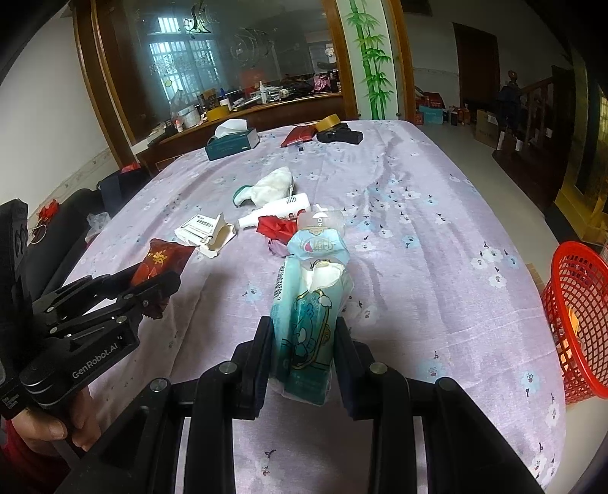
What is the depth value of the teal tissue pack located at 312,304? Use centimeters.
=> 10.5 centimeters
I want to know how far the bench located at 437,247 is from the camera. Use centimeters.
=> 21.8 centimeters
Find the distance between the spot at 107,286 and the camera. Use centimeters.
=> 14.1 centimeters
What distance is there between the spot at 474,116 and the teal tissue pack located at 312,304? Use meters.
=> 4.793 meters
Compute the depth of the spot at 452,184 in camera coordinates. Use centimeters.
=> 29.5 centimeters
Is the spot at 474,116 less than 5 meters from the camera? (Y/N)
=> Y
